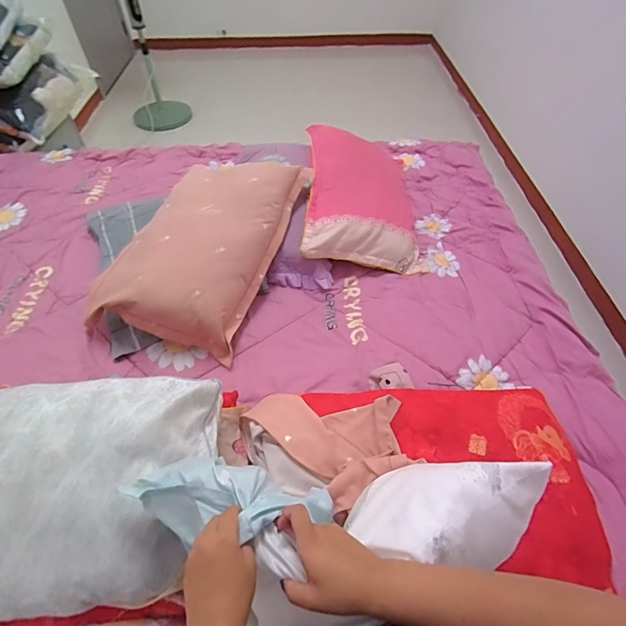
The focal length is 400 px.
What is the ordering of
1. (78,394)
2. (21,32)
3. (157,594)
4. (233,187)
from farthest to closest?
(21,32)
(233,187)
(78,394)
(157,594)

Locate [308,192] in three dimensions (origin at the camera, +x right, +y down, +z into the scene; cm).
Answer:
(-1.4, -37.8, 124.2)

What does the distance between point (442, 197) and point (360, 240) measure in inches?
18.24

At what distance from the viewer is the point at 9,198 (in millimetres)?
1399

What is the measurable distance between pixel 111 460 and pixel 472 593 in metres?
0.522

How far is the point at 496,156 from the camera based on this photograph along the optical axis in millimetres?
2415

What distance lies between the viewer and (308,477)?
0.740 m

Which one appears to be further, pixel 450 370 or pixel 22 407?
pixel 450 370

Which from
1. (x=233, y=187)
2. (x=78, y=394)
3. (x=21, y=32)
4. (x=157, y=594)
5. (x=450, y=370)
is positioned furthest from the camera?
(x=21, y=32)

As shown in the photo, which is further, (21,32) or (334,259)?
(21,32)

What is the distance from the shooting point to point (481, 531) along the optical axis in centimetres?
44.9

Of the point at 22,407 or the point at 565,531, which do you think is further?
the point at 565,531

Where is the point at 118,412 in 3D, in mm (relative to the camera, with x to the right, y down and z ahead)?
(-321, 164, 652)

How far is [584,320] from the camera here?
5.594 ft

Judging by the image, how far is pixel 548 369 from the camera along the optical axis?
3.124 feet

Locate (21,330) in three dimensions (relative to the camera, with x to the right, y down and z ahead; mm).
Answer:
(-786, 46, 1065)

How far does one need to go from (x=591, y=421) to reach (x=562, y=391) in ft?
0.269

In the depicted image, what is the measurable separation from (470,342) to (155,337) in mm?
818

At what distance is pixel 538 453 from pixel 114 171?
1672 millimetres

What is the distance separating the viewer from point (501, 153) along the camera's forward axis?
2.392 m

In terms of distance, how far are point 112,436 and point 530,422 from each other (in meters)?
0.802

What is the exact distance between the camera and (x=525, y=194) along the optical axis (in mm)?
2156

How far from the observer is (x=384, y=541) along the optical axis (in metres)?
0.433
